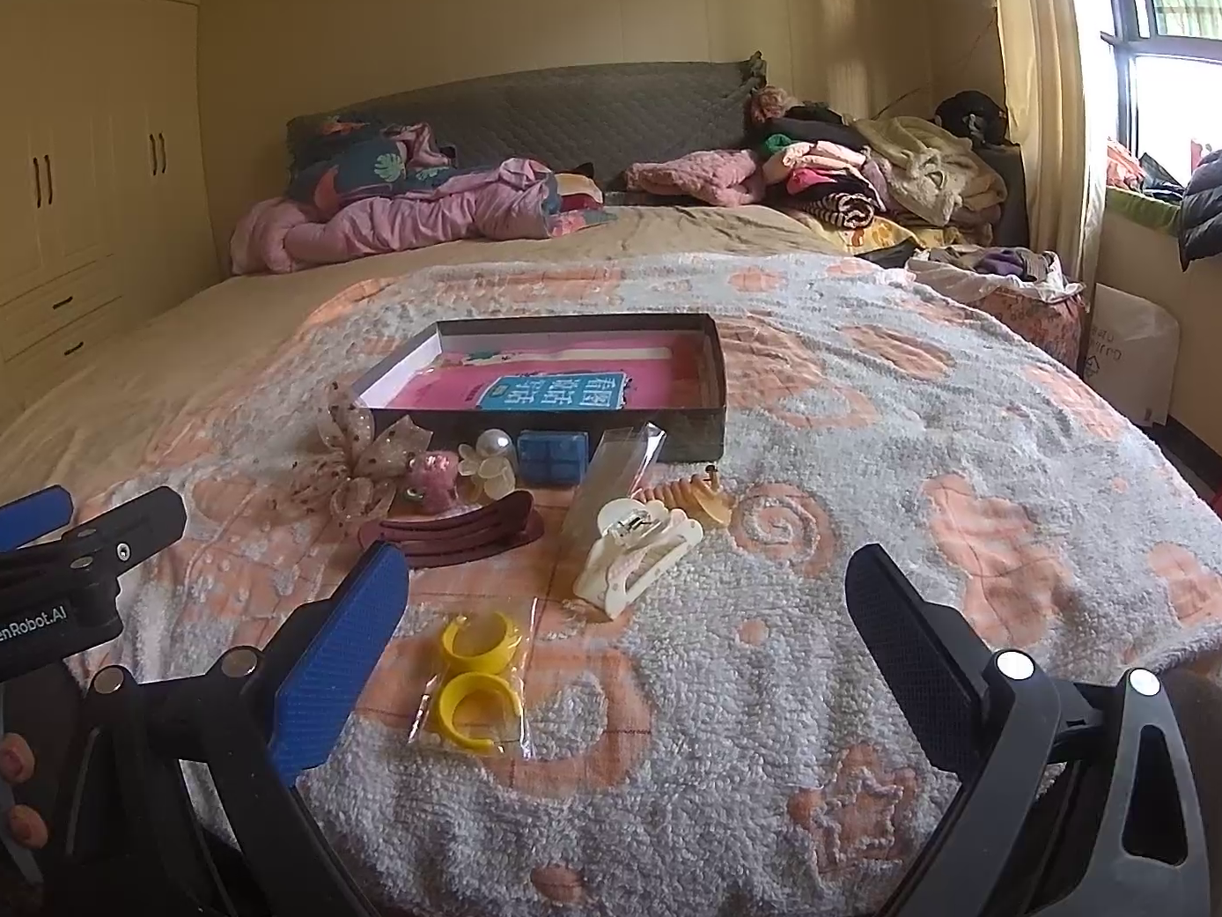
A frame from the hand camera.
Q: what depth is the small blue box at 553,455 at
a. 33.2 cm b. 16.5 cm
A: a. 33.2 cm
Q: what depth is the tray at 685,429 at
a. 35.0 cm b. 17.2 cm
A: a. 35.0 cm
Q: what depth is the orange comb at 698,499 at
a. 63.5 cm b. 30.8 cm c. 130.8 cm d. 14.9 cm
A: b. 30.8 cm
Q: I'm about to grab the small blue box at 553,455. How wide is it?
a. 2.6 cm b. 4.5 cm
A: b. 4.5 cm
